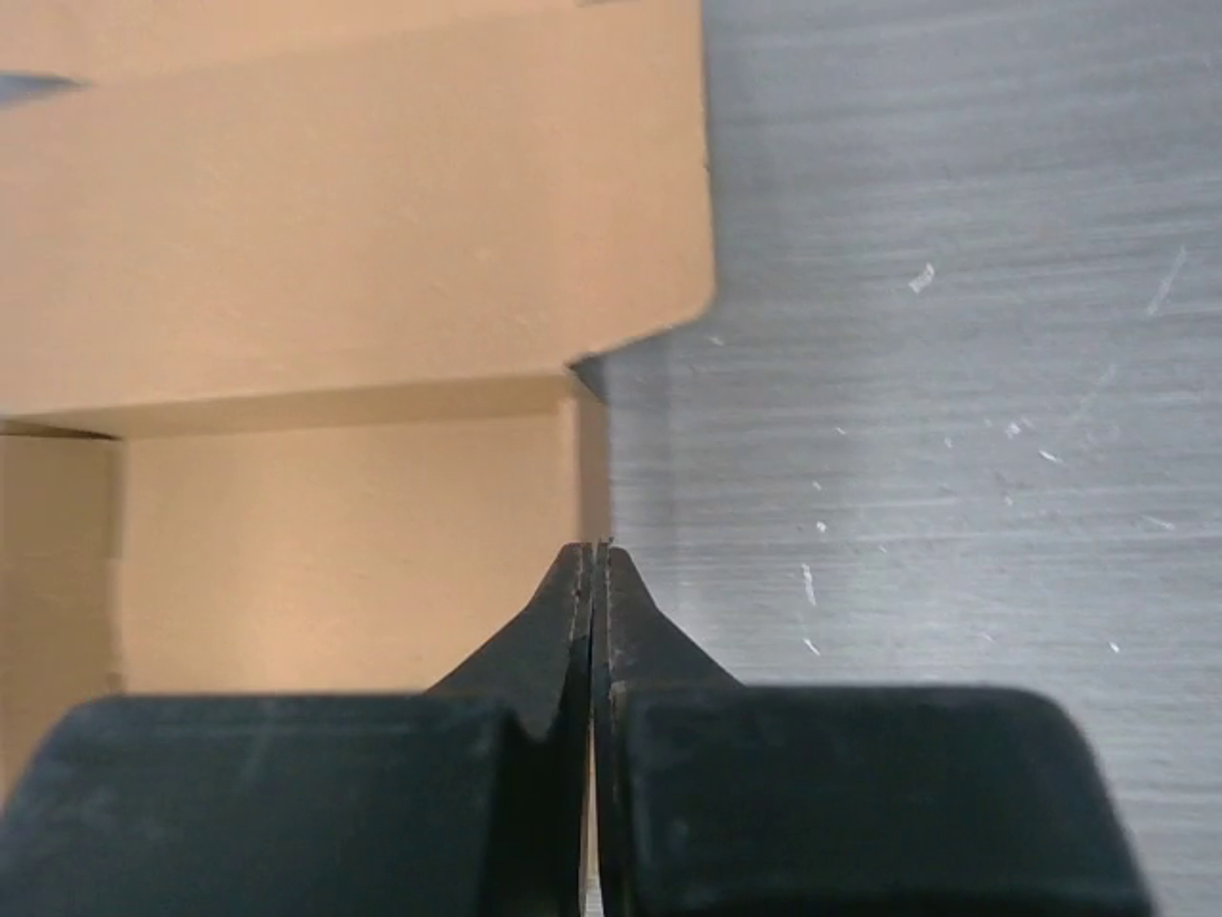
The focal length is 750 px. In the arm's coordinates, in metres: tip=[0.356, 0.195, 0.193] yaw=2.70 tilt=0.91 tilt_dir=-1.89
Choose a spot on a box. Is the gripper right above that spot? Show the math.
Box: at (312, 276)
Where the gripper would land: (662, 520)
Offset right in the picture ≈ -0.136 m
Offset up in the picture ≈ 0.099 m
Picture right, in the arm's axes = (cos(yaw), sin(yaw)) = (cos(2.70), sin(2.70)) = (-0.904, 0.427)
Picture up, in the arm's axes = (-sin(yaw), cos(yaw)) = (-0.427, -0.904)
Move = offset right × picture right + offset up × picture up = -0.136 × (-0.904, 0.427) + 0.099 × (-0.427, -0.904) = (0.081, -0.148) m
Goal = tip + move = (0.356, 0.195) + (0.081, -0.148) = (0.437, 0.047) m
Distance to move = √(0.081² + (-0.148)²) = 0.169 m
Lined up (within 0.02 m)? 0.169 ≥ 0.02, so no
